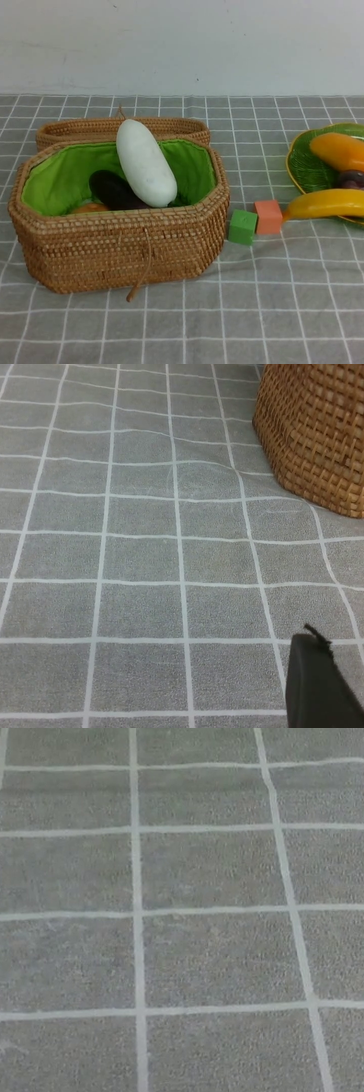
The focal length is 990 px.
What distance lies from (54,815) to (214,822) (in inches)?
2.16

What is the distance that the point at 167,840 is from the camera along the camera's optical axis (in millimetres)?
330

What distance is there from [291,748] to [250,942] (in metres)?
0.104

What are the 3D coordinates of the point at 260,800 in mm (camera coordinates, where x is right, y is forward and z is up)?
(27, 347, 39)

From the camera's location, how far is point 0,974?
0.287 metres

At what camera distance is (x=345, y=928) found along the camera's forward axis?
303mm

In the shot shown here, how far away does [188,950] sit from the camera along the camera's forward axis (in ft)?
0.965

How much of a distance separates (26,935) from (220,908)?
6.0 cm

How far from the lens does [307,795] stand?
0.350m

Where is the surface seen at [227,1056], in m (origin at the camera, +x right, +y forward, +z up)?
(0.012, 0.267, -0.039)

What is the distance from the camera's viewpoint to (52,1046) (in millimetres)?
268

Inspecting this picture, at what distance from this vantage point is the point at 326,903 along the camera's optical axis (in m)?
0.310

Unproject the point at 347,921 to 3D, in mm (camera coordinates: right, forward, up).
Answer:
(51, 305, -3)

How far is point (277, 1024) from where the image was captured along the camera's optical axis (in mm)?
275

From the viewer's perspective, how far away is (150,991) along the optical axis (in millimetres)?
283
